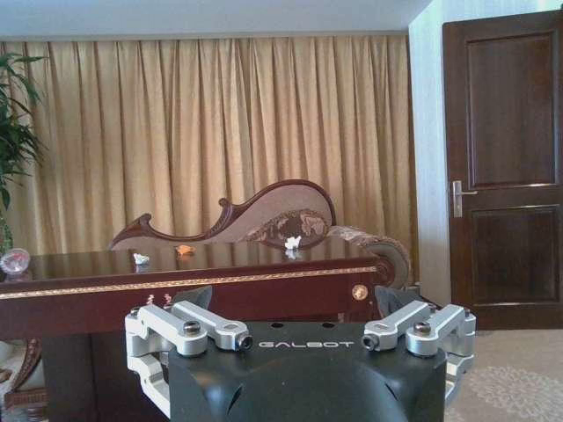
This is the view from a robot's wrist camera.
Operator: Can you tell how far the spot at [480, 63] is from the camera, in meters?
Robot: 2.185 meters
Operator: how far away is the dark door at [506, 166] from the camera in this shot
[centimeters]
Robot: 219.9 centimeters
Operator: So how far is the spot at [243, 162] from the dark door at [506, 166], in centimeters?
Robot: 194.5 centimeters
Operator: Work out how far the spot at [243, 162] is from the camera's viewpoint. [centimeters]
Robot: 299.2 centimeters
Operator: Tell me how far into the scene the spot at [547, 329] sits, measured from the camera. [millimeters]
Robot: 2209 millimeters
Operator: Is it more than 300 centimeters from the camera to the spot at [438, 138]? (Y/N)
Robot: N
